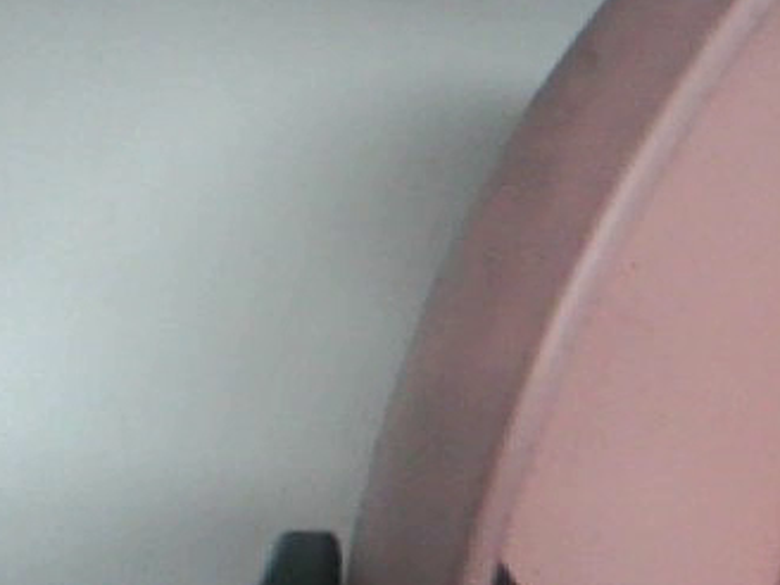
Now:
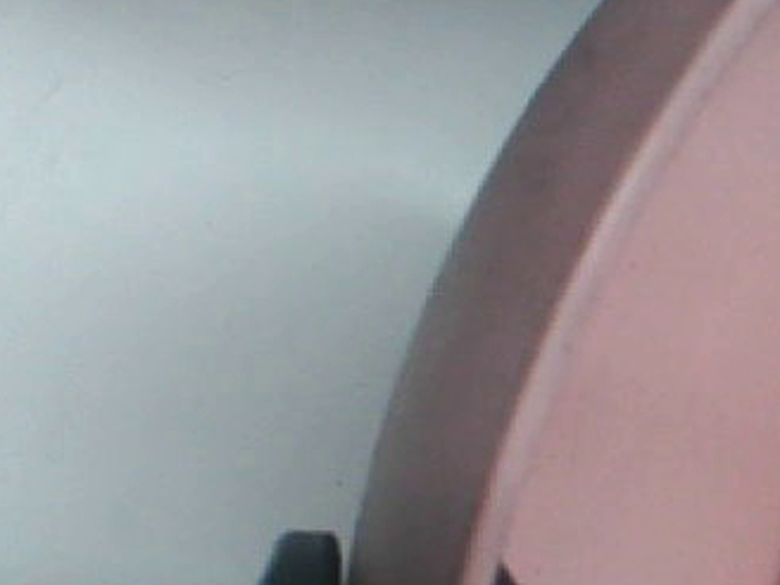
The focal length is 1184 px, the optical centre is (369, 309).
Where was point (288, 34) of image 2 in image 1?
out of view
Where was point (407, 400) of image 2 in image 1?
moved
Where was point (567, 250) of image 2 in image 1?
moved
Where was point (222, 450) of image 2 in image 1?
out of view
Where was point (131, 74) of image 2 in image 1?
out of view
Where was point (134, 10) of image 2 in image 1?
out of view
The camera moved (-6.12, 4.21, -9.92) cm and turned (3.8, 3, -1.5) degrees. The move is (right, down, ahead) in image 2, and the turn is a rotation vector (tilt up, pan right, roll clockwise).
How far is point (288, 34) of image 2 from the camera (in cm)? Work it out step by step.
Same point in image 1: out of view, so can't triangulate
Depth by eye ~ 28.9 cm
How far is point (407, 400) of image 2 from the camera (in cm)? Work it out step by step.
Same point in image 1: it moved, so can't triangulate
Depth by eye ~ 9.8 cm
